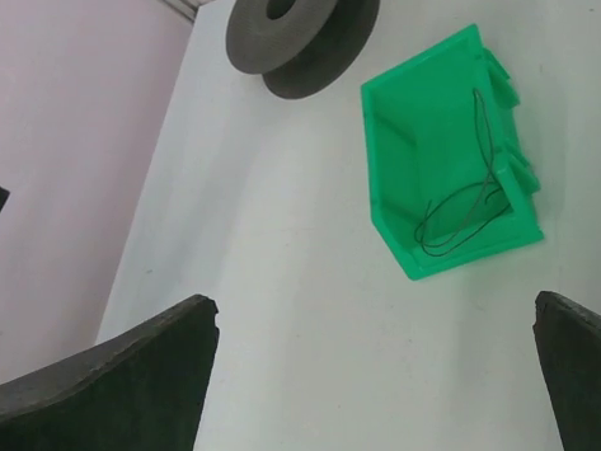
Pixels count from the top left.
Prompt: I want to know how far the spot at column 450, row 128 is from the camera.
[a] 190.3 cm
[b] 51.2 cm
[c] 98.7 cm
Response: [b]

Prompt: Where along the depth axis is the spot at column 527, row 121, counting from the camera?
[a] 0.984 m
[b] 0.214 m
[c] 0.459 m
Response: [c]

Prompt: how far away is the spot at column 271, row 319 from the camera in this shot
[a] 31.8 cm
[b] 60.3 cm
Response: [b]

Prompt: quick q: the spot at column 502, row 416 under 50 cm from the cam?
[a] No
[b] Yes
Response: [b]

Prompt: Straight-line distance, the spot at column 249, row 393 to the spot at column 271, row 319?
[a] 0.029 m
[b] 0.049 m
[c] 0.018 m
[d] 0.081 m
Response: [d]

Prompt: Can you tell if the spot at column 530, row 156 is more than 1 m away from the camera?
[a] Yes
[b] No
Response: [b]

